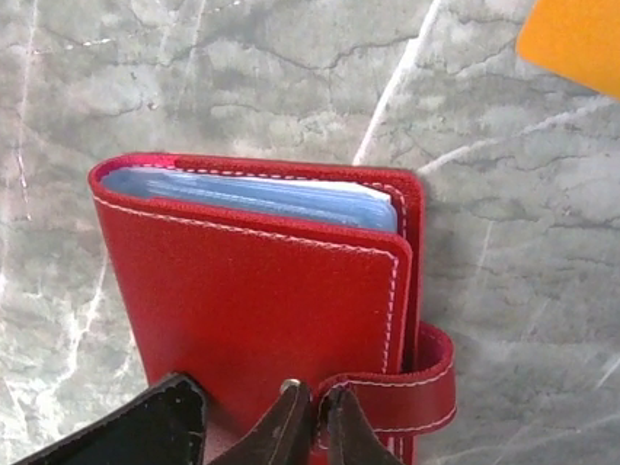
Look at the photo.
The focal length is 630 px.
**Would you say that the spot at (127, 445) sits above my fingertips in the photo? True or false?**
False.

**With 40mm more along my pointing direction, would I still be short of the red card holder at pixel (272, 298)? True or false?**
False.

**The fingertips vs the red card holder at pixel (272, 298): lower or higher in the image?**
Lower.

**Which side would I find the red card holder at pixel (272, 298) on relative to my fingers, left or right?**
Left.

